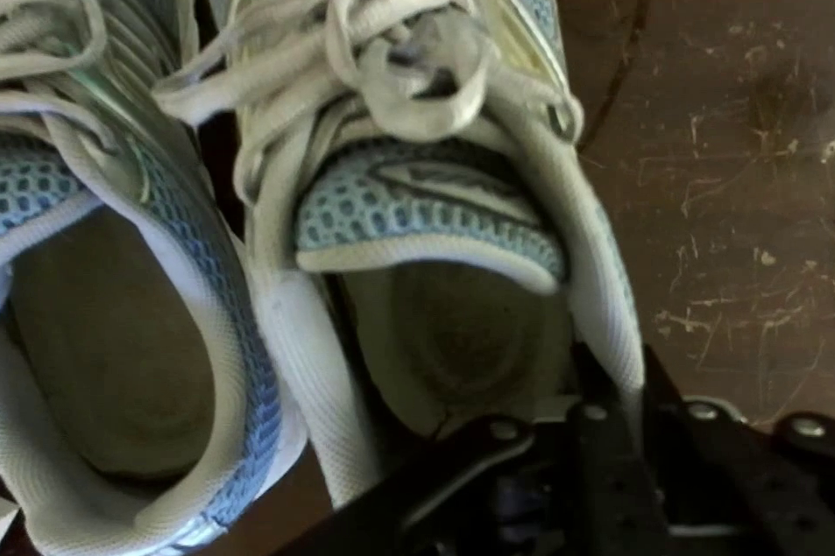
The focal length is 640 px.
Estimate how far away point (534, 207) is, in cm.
13.1
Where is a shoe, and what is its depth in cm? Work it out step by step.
Position in the image: (413, 186)
Opposite edges: (249, 255), (577, 159)
Apparent span = √((577 − 249)² + (255 − 159)²) = 342 px
True span ≈ 6.7 cm
Distance = focal length × true span / apparent span = 640 × 6.7 / 342 = 12.5 cm
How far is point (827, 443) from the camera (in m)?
0.116
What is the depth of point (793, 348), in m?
0.303
